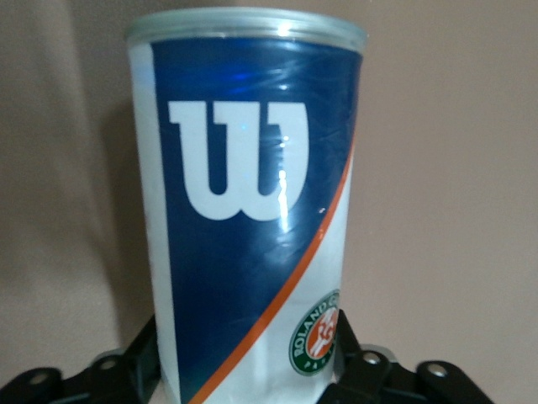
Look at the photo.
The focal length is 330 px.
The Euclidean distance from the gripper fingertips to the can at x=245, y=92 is 0.12 metres.
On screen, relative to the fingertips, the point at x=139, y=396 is lower.
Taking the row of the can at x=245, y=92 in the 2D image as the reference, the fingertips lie below it.
